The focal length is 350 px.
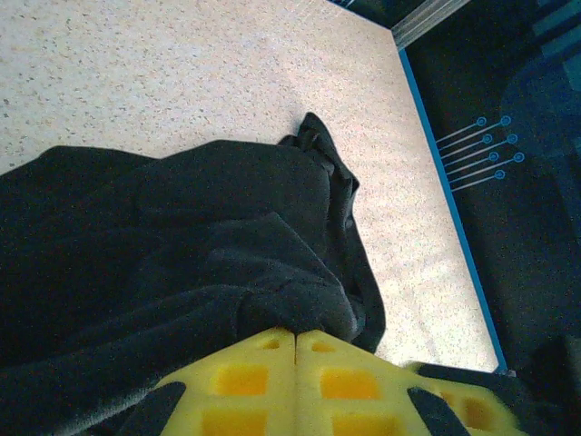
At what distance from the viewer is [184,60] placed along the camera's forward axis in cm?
38.8

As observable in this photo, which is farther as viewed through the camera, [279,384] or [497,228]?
[497,228]

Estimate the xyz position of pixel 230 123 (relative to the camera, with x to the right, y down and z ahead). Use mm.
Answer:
(-69, -107, 404)

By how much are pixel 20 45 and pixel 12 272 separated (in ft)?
0.641

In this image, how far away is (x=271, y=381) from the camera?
66mm

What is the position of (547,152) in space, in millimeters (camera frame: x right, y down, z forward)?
(448, -114, 608)

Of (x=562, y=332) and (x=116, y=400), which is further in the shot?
(x=562, y=332)

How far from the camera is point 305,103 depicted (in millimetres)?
500

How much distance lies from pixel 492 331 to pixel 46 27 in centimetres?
79.7

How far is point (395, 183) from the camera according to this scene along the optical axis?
59.2 cm

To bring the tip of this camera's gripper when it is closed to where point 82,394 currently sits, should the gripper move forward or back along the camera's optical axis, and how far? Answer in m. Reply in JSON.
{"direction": "forward", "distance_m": 0.033}

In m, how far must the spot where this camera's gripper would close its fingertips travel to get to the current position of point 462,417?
0.086

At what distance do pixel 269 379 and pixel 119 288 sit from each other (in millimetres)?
217

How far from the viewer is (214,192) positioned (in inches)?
13.02

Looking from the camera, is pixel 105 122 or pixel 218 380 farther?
pixel 105 122

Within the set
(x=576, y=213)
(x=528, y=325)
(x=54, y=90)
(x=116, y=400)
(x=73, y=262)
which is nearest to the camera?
(x=116, y=400)

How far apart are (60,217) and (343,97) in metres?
0.447

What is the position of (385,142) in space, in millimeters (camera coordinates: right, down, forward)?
(163, -130, 607)

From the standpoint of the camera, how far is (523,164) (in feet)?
2.089

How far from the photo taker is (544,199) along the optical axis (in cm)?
61.7

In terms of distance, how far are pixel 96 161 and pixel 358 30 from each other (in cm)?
56.6

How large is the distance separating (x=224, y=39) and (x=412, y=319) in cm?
46.0

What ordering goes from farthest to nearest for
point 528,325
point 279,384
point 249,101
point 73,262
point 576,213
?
1. point 528,325
2. point 576,213
3. point 249,101
4. point 73,262
5. point 279,384

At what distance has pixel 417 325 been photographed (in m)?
0.520

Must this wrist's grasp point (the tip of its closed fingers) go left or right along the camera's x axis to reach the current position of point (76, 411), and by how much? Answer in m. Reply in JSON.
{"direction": "left", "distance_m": 0.079}

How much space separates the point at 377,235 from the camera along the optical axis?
519 mm

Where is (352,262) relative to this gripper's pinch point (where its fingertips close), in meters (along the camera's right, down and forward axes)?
(0.078, 0.022, 0.356)
